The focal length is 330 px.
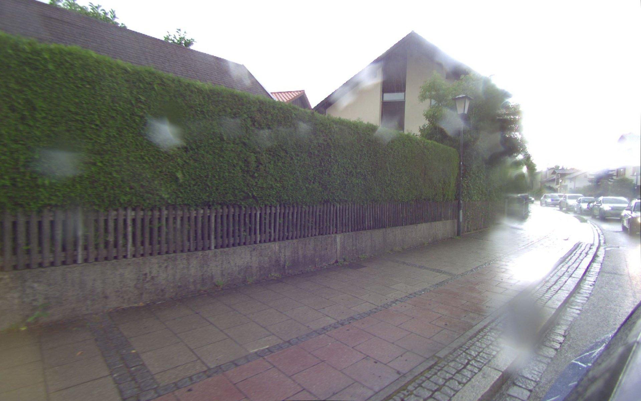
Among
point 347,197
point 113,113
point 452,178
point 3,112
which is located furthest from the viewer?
point 452,178

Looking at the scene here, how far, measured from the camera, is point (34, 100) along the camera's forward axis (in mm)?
3086

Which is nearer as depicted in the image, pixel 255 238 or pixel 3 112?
pixel 3 112

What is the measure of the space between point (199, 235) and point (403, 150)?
5.09m

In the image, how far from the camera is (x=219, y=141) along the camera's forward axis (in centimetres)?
438

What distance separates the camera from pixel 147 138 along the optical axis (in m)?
3.74

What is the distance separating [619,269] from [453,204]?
4040 mm

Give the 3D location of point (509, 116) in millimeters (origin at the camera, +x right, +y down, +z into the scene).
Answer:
(6888, -2742, 11817)

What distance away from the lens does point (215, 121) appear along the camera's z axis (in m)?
4.34

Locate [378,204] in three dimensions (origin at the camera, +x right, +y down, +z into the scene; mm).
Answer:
(1318, 147, 7054)

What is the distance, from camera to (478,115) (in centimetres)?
1091

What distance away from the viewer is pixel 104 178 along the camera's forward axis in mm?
3441

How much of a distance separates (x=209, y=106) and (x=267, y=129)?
954 mm

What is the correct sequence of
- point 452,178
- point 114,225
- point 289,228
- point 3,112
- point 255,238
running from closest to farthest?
1. point 3,112
2. point 114,225
3. point 255,238
4. point 289,228
5. point 452,178

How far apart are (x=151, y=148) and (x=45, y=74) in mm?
1109

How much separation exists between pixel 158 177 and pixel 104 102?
909mm

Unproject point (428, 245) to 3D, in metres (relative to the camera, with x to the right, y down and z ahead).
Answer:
(2.79, 1.16, 8.24)

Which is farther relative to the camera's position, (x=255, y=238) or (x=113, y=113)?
(x=255, y=238)

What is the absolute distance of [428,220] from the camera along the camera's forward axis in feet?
28.9

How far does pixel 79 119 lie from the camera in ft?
10.9

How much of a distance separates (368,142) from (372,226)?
1.68 m

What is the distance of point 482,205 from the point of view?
11.8 m

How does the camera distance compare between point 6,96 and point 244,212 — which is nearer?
point 6,96
